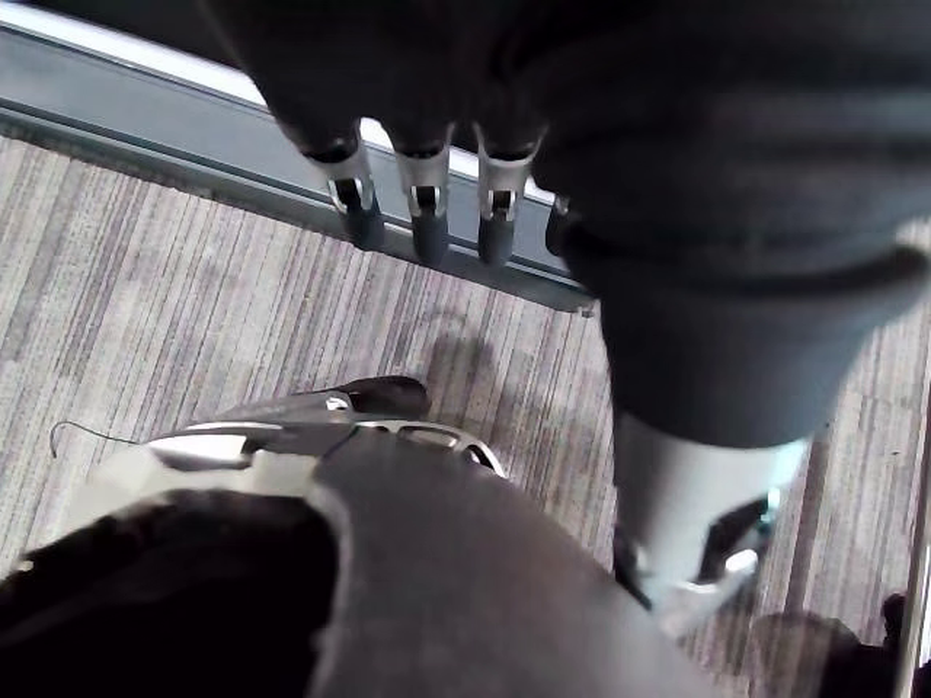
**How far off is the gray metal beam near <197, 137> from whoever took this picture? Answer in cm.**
The depth of the gray metal beam near <197, 137> is 46.1 cm.

